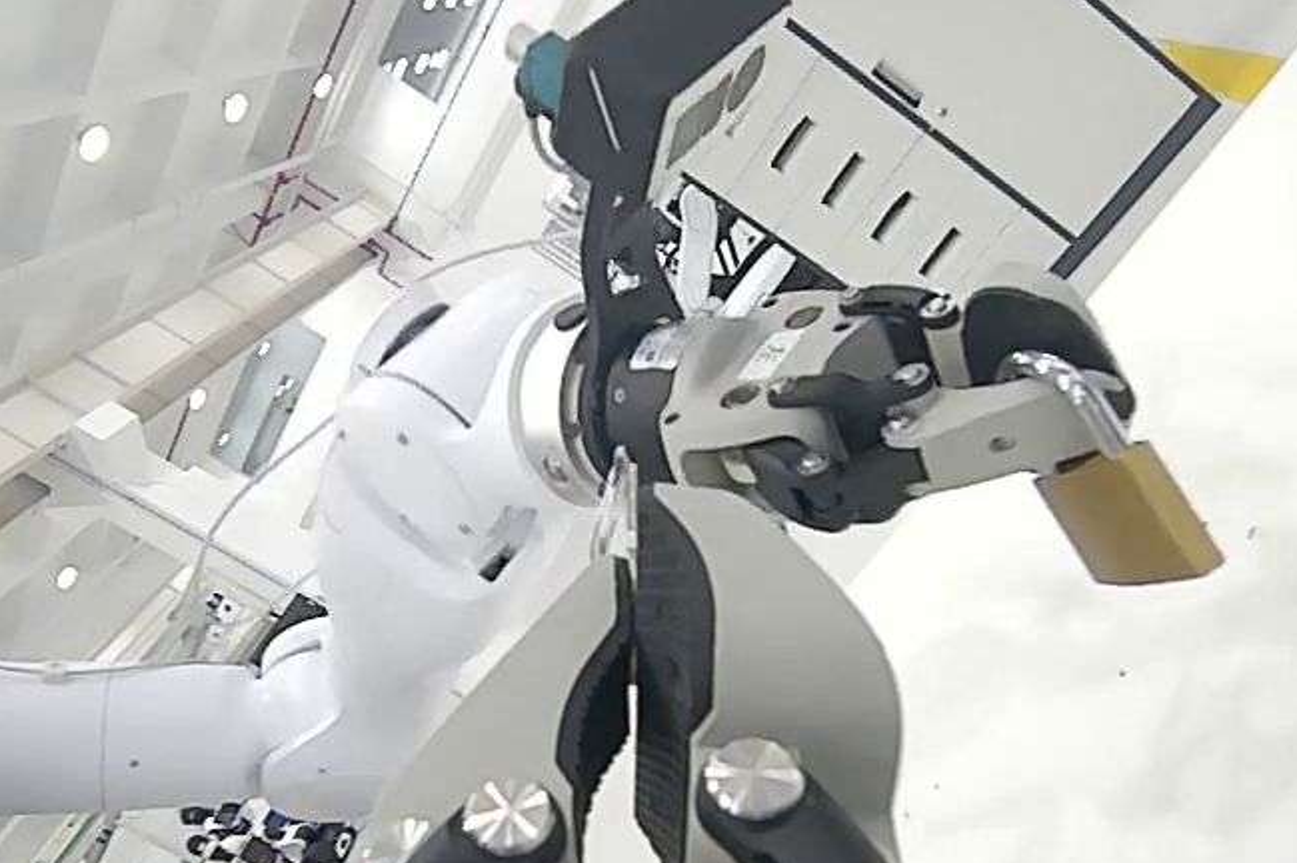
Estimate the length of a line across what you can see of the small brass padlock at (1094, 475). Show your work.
Actual span ≈ 2.7 cm
Edges: (1048, 505), (1144, 444)
Span in the image = sqrt((1144 - 1048)^2 + (505 - 444)^2) = 114 px
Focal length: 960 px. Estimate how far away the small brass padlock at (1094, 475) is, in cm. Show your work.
Depth = focal length * actual span / span in the image = 960 * 2.7 / 114 = 22.7 cm
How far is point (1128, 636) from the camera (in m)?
0.350
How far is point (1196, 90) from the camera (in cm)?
180.7
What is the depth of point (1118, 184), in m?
1.911
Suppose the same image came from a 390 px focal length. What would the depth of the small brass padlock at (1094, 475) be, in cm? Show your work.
Depth = focal length * actual span / span in the image = 390 * 2.7 / 114 = 9.2 cm
